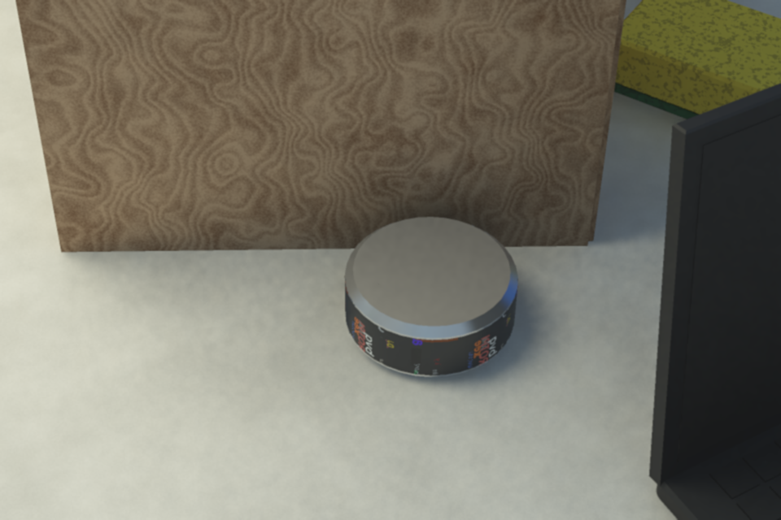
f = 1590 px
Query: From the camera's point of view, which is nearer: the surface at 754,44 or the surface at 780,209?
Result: The surface at 780,209, by the look of it.
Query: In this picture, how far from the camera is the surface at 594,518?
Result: 71.1 cm, roughly.
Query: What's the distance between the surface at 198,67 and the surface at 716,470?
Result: It's about 30.5 cm.
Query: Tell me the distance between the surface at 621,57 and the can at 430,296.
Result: ~23.6 cm
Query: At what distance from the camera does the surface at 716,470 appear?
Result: Depth: 71.5 cm.
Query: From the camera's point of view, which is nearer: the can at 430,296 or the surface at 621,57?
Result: The can at 430,296, it seems.
